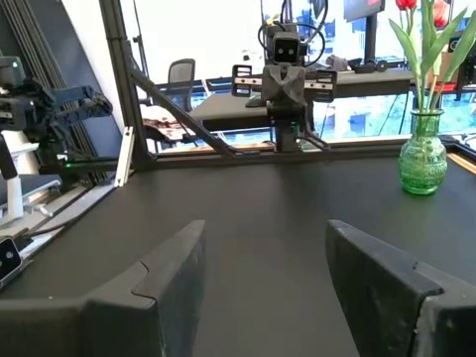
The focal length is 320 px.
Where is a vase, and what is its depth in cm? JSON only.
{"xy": [422, 153], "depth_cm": 52.3}
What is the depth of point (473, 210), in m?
0.485
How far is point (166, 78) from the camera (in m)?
3.267
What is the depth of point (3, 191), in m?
1.705
